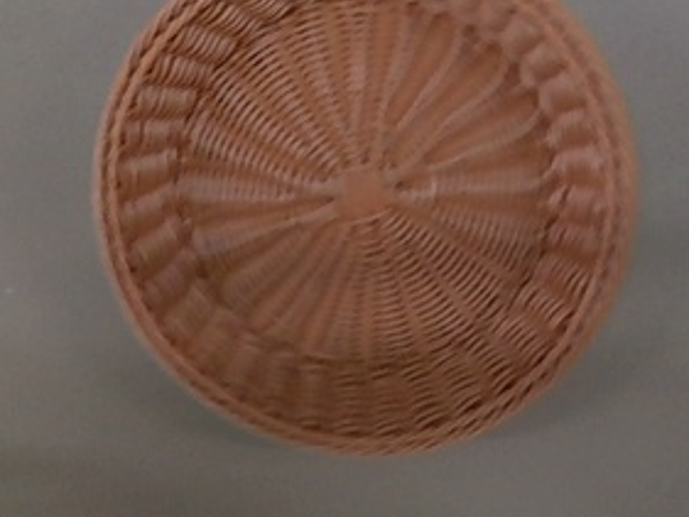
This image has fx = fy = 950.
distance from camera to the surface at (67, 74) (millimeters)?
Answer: 566 millimeters, roughly.
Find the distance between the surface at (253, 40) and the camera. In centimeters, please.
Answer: Roughly 53.7 centimeters.
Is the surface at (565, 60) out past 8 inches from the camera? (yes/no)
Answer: Yes
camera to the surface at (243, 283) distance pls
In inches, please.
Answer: Maybe 22.5 inches.
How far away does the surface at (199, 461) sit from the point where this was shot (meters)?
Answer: Roughly 0.615 meters.
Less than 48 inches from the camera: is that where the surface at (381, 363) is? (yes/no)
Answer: Yes
